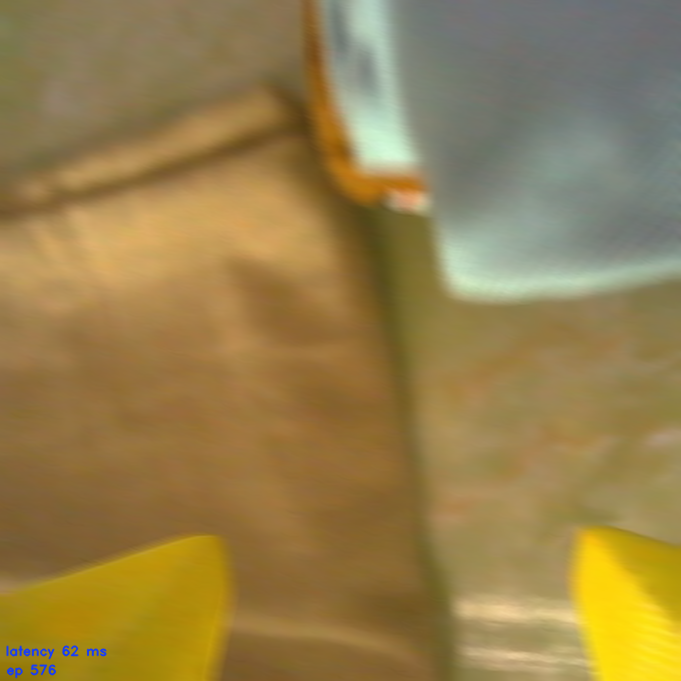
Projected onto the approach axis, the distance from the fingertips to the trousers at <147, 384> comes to 13cm.
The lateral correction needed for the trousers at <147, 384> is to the left.
